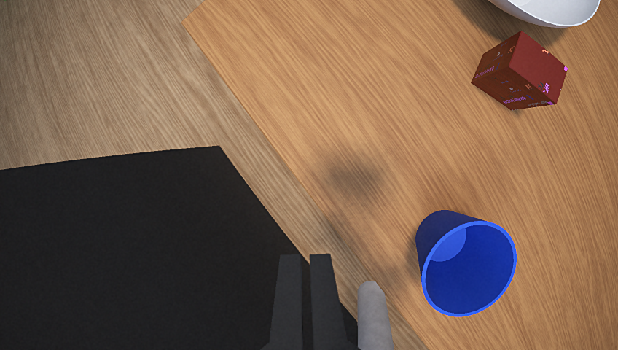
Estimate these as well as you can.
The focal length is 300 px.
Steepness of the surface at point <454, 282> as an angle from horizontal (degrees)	81°
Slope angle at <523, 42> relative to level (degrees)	0°
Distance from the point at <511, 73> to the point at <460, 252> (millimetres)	185 mm
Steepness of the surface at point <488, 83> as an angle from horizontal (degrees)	90°
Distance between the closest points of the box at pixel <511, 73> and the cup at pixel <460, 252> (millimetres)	111 mm
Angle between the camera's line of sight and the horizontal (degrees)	79°
